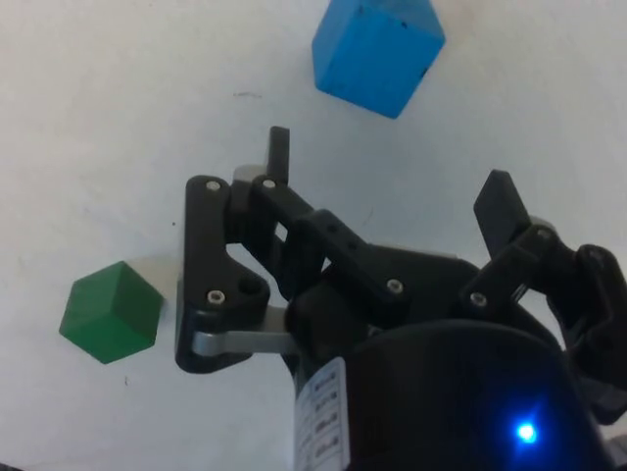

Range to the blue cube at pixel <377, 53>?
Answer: 294 mm
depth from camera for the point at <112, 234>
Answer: 437 mm
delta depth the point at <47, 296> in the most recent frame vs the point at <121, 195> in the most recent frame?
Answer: 69 mm
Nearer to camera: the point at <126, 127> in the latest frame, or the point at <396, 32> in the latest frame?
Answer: The point at <396, 32> in the latest frame
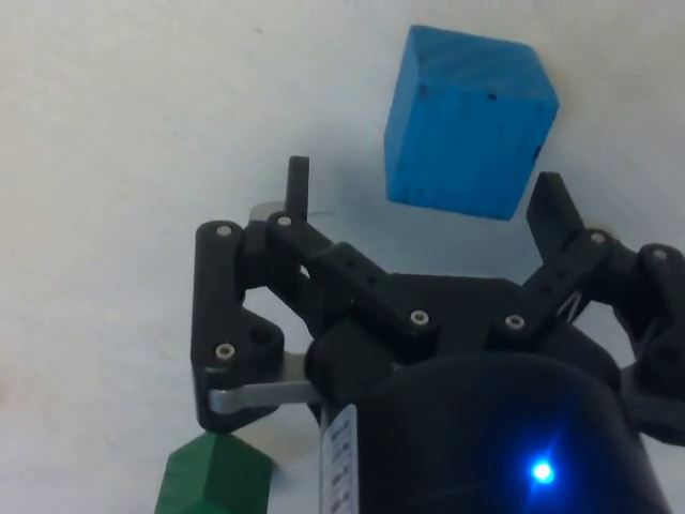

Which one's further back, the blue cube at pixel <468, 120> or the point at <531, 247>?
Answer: The point at <531, 247>
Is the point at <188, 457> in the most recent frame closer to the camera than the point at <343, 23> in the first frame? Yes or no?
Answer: No
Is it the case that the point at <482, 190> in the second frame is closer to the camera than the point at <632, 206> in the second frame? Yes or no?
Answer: Yes
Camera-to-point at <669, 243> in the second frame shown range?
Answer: 315 mm
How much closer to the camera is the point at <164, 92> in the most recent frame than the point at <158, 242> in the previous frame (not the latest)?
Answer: 176 mm
